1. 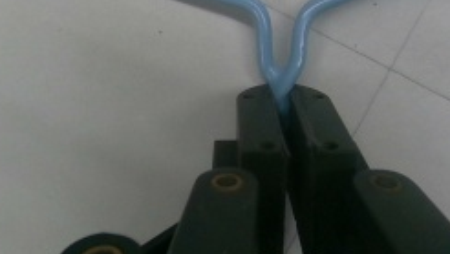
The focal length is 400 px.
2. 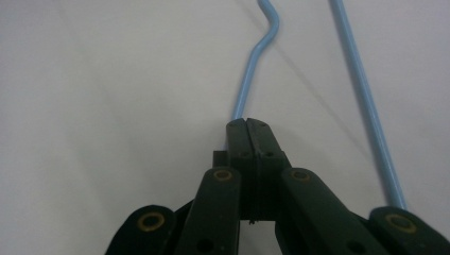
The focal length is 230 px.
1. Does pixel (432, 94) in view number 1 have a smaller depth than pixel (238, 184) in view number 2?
No
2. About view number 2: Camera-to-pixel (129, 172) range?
4.5 in
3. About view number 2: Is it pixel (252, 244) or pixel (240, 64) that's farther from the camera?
Pixel (240, 64)
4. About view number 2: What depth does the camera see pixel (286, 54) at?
4.7 in
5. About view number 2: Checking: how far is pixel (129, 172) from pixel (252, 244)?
2.6 in
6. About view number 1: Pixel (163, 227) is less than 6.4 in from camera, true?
Yes
